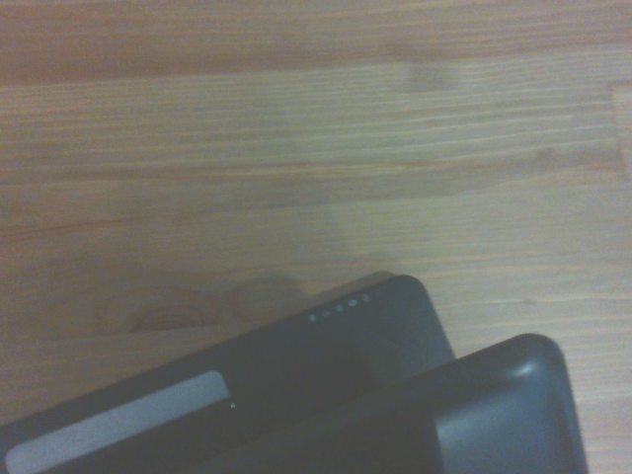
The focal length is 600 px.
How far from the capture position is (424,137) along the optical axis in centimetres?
26.1

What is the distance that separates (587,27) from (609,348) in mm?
145

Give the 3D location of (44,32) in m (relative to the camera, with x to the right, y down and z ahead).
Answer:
(-0.111, -0.088, 0.250)

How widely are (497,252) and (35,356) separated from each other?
19.5cm

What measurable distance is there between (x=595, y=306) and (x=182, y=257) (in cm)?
17.8

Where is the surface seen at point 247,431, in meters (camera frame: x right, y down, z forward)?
(-0.025, 0.072, 0.231)

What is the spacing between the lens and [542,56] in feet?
0.887

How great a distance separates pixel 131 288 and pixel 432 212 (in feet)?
0.426

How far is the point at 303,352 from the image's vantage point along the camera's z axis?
0.782 feet

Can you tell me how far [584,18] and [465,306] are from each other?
0.144m

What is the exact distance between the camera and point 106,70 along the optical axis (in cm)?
25.1

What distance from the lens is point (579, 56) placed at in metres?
0.272

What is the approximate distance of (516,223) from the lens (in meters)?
0.261

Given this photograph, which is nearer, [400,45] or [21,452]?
[21,452]

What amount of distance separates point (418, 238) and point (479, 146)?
49 mm

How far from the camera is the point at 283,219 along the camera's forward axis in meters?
0.252

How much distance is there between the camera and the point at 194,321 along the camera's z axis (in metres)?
0.244

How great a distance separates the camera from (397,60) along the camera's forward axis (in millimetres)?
264

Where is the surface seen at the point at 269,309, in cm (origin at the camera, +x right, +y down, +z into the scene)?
(-1.8, 2.7, 24.8)
